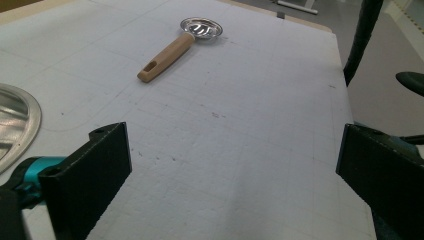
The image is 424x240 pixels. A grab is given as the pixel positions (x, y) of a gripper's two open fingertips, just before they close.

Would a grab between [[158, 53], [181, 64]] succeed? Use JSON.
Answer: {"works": true}

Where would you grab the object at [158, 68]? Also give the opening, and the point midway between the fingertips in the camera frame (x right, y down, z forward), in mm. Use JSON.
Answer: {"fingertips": [[143, 58], [195, 58]], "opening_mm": 73, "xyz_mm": [-58, -87, 308]}

